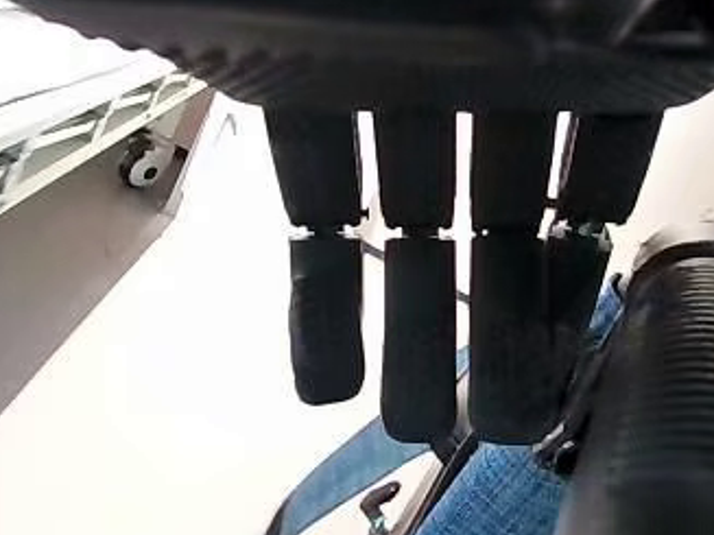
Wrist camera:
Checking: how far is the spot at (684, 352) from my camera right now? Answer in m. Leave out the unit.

0.092

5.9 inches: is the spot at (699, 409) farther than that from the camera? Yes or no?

No

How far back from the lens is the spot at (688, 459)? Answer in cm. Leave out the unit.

6.3

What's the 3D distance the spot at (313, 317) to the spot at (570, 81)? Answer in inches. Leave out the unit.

3.1

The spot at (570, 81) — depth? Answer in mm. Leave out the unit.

69

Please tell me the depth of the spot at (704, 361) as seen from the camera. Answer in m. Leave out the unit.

0.085

